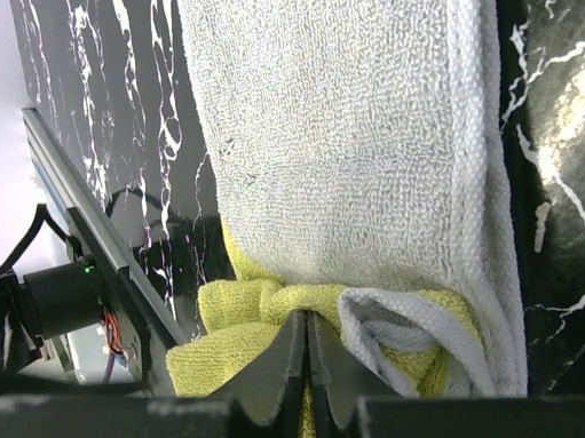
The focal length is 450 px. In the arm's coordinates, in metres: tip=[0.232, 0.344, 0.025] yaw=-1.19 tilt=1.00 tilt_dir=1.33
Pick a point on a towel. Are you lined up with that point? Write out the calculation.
Towel: pixel (346, 95)
Spot straight below the gripper: (306, 319)
Offset right in the picture ≈ 0.006 m
Offset up in the picture ≈ 0.070 m
Picture right, in the arm's axes = (cos(yaw), sin(yaw)) = (cos(-1.19), sin(-1.19)) = (0.372, -0.928)
Picture up, in the arm's axes = (-sin(yaw), cos(yaw)) = (0.928, 0.372)
Move = offset right · picture right + offset up · picture up = 0.006 · (0.372, -0.928) + 0.070 · (0.928, 0.372) = (0.067, 0.020) m
New position = tip + move = (0.232, 0.344) + (0.067, 0.020) = (0.299, 0.364) m
Length of the move = √(0.067² + 0.020²) = 0.070 m
Lined up (within 0.02 m)? 0.070 ≥ 0.02, so no
